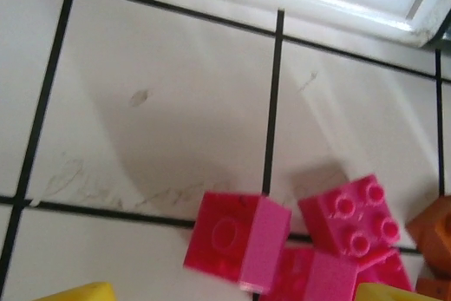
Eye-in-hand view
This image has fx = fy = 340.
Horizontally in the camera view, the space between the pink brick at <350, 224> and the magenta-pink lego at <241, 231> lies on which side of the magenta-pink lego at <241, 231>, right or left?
right
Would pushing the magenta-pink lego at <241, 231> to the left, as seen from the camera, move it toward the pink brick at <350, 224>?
no
